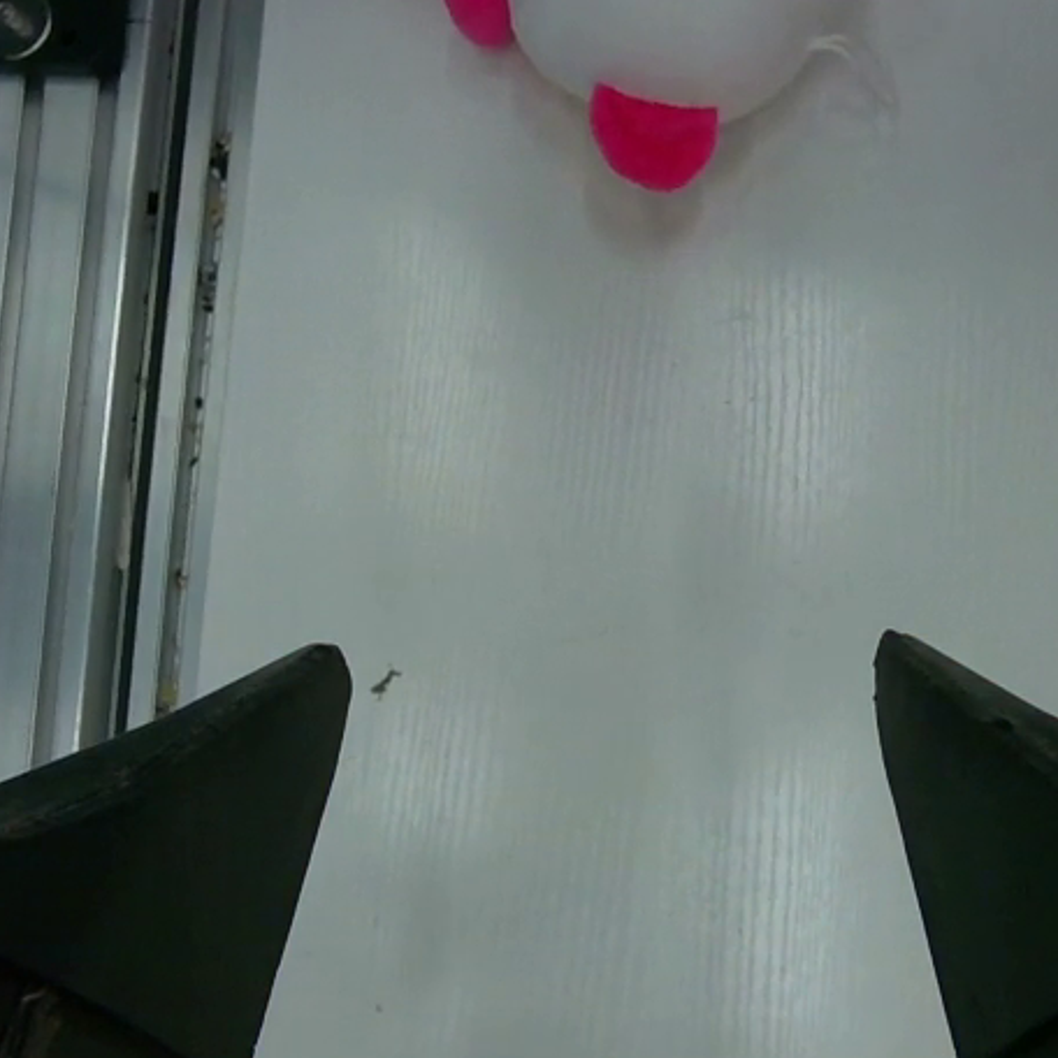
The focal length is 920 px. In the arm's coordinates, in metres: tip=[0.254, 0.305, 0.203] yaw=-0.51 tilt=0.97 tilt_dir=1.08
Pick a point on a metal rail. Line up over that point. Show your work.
Metal rail: pixel (56, 328)
Where the gripper would land: (642, 647)
Error right in the picture ≈ -0.220 m
Error up in the picture ≈ 0.121 m
Picture right, in the arm's axes = (cos(yaw), sin(yaw)) = (cos(-0.51), sin(-0.51)) = (0.873, -0.488)
Picture up, in the arm's axes = (-sin(yaw), cos(yaw)) = (0.488, 0.873)
Move = error right · picture right + error up · picture up = -0.220 · (0.873, -0.488) + 0.121 · (0.488, 0.873) = (-0.133, 0.213) m
New position = tip + move = (0.254, 0.305) + (-0.133, 0.213) = (0.121, 0.518) m
Length of the move = √((-0.133)² + 0.213²) = 0.251 m
Already lined up (within 0.02 m)? 0.251 ≥ 0.02, so no
